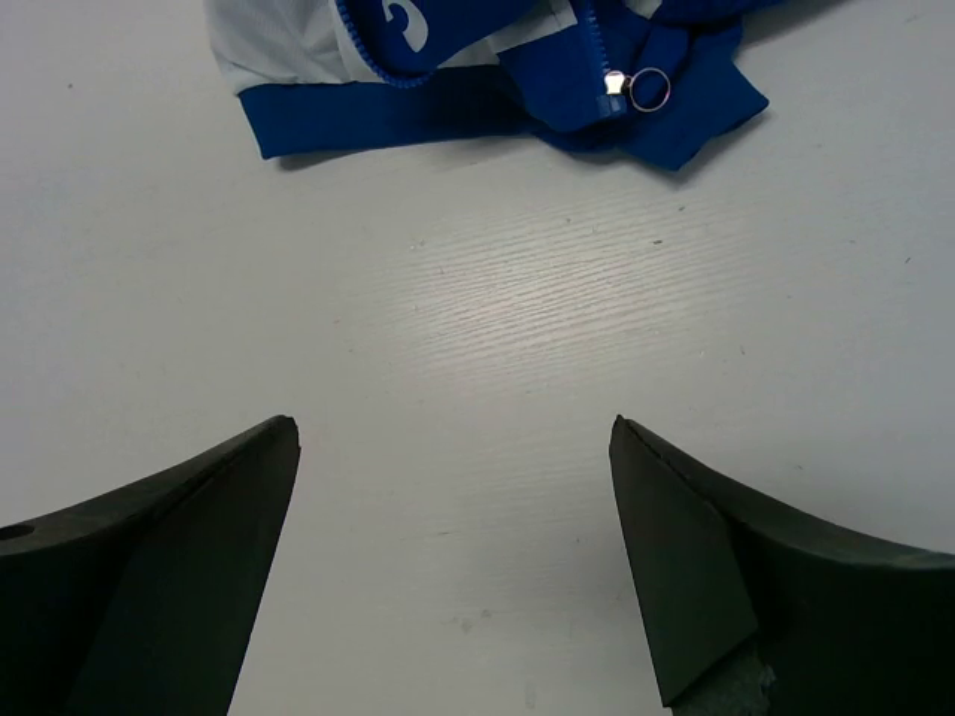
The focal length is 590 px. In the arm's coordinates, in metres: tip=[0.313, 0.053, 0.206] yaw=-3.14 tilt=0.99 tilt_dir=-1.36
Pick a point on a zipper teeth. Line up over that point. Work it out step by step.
Zipper teeth: at (406, 82)
Going straight down, the gripper lands at: (570, 418)
Offset right in the image ≈ -0.068 m
Offset up in the image ≈ 0.167 m
Image right, in the arm's axes = (cos(yaw), sin(yaw)) = (cos(-3.14), sin(-3.14)) = (-1.000, -0.002)
Image up, in the arm's axes = (-sin(yaw), cos(yaw)) = (0.002, -1.000)
Move = offset right · image right + offset up · image up = -0.068 · (-1.000, -0.002) + 0.167 · (0.002, -1.000) = (0.068, -0.167) m
Goal = tip + move = (0.313, 0.053) + (0.068, -0.167) = (0.381, -0.114) m
Distance to move = √(0.068² + (-0.167)²) = 0.180 m
Lined up before the move (within 0.02 m)? 0.180 ≥ 0.02, so no
